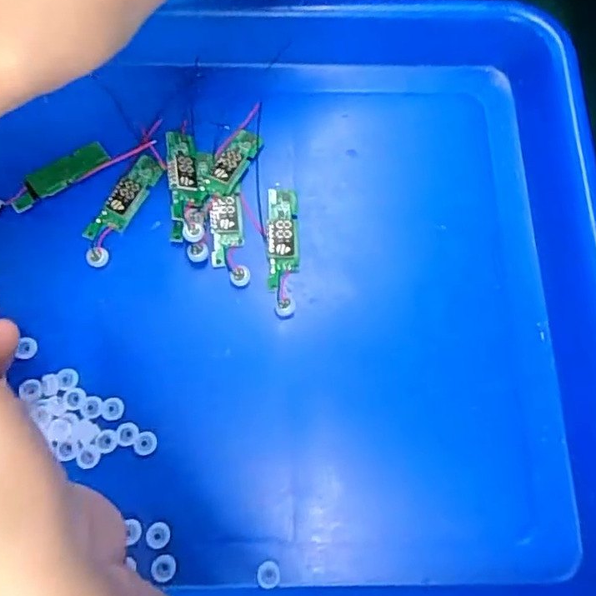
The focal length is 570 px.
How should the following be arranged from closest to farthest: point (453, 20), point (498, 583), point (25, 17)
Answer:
1. point (25, 17)
2. point (498, 583)
3. point (453, 20)

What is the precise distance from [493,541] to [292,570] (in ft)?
0.236

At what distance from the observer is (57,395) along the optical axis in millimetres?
219

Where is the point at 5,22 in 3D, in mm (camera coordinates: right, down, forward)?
(-78, -74, 144)

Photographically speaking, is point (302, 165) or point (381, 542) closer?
point (381, 542)

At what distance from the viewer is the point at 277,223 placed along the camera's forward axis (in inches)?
9.06

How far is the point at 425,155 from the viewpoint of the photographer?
0.818ft

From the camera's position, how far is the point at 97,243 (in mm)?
231

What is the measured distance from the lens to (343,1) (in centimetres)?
23.3

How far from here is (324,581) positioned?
212mm

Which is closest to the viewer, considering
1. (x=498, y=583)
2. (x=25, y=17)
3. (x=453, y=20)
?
(x=25, y=17)

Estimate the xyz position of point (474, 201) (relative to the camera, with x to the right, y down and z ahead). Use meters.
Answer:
(0.080, -0.044, 0.251)

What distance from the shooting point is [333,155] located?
9.60 inches

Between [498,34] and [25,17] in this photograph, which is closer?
[25,17]

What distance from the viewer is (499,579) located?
208 millimetres

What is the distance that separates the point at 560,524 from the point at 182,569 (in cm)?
13.4

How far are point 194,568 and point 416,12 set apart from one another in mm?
236

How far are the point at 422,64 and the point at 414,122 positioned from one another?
0.030 meters

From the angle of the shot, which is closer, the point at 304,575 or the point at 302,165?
the point at 304,575

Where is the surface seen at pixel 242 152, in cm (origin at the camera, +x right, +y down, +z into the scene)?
(-2.4, -6.3, 23.7)

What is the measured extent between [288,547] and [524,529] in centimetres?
8.5

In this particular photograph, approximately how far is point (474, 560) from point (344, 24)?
0.218 metres

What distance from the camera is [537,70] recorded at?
0.242 meters
